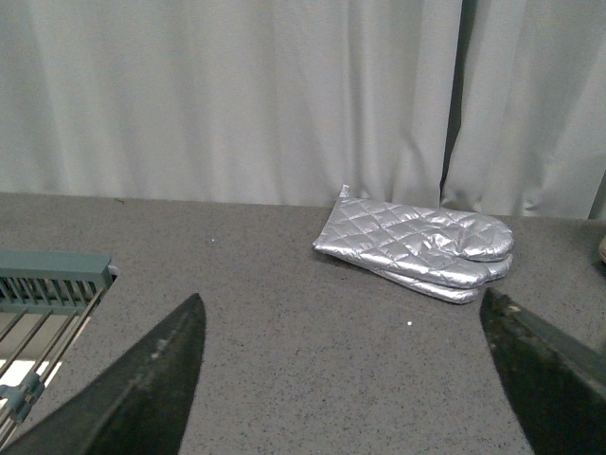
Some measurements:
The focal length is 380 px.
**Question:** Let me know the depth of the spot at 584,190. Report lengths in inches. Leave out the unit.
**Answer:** 24.8

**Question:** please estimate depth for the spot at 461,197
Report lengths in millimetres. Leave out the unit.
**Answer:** 632

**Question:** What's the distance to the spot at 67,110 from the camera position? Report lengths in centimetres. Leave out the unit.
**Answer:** 58.8

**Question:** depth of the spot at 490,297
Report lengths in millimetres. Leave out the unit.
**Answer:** 95

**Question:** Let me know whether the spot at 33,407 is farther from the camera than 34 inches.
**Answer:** no

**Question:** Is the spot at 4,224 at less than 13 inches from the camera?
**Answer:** no

